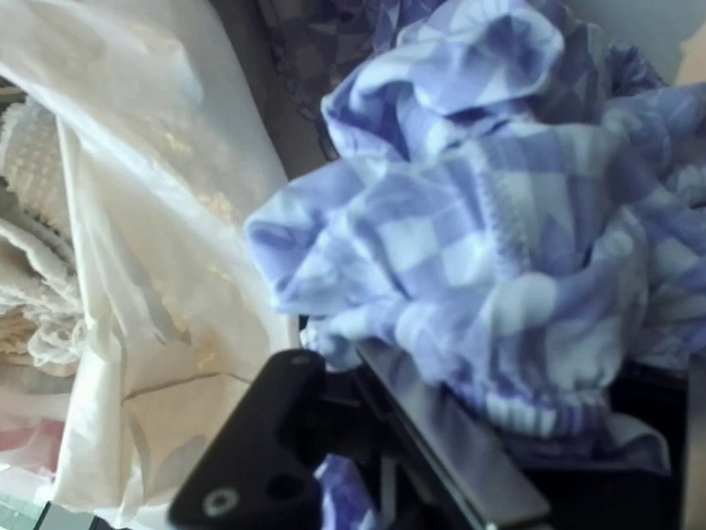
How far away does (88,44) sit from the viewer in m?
0.16

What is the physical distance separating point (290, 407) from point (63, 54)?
0.12m

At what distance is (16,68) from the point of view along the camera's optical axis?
156 millimetres

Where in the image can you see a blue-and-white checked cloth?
[513,242]

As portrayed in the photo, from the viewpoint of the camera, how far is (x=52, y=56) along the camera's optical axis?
15.8 cm

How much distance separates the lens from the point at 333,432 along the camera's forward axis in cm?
11.3

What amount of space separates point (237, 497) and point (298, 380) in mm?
31

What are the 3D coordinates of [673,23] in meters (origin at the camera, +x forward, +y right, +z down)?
(0.235, 0.144, -0.109)

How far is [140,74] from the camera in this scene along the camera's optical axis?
0.538ft

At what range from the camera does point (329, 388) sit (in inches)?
4.48

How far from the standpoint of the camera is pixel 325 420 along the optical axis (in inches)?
4.39

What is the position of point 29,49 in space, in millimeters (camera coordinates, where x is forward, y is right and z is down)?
(156, -90, -60)

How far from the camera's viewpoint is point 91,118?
0.529 ft

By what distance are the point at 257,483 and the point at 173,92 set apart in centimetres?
12.4

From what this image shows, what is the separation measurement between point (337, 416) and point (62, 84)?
12.4cm
